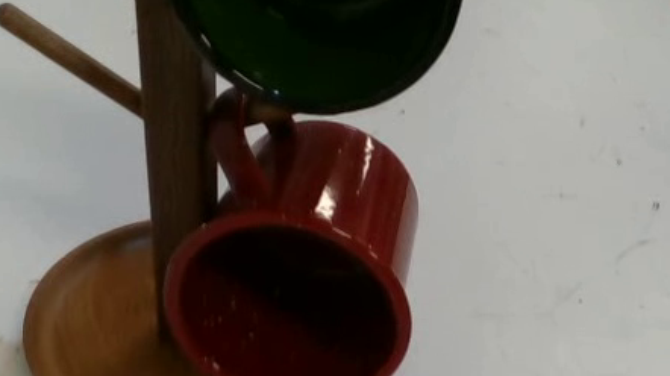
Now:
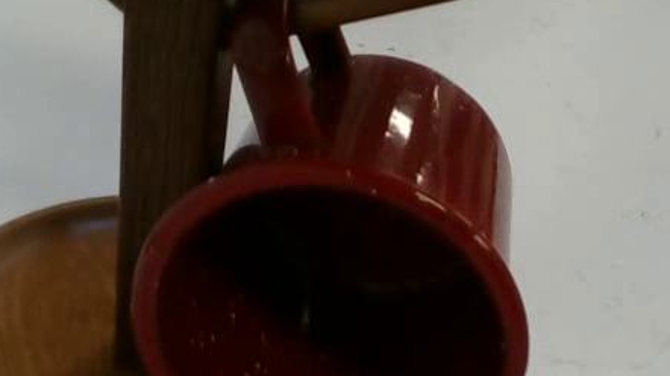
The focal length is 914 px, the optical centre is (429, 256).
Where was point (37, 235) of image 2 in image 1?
[98, 253]
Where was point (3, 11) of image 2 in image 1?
[54, 73]
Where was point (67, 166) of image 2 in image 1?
[114, 196]
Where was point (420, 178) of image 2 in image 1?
[335, 216]
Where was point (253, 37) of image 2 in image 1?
[223, 133]
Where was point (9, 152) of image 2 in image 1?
[72, 190]
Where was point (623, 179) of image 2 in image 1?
[548, 166]
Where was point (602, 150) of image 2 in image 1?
[533, 143]
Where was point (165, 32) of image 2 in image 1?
[169, 133]
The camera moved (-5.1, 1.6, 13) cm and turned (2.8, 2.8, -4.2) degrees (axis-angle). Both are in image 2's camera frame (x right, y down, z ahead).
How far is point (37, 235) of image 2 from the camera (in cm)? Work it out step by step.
Match in image 1: (98, 253)
Lens distortion: small
Corrected for the turn = (98, 253) rotated by (-2.8, -2.8, 4.2) degrees = (46, 272)
Shift in y = 272 − 235 = 37 px
Pixels from centre = 272 − 256 = 16 px
Depth = (focal length × move down − pixels from centre × move ahead) / shift = (914 × 1.6 − 16 × 13) / 37 = (1462.4 − 208) / 37 = 1254.4 / 37 = 33.9 cm
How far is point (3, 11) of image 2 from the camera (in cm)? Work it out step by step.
Match in image 1: (54, 73)
Lens distortion: small
Corrected for the turn = (54, 73) rotated by (-2.8, -2.8, 4.2) degrees = (18, 87)
Shift in y = 87 − 11 = 76 px
Pixels from centre = 87 − 256 = -169 px
Depth = (focal length × move down − pixels from centre × move ahead) / shift = (914 × 1.6 − (-169) × 13) / 76 = (1462.4 − (-2197)) / 76 = 3659.4 / 76 = 48.1 cm
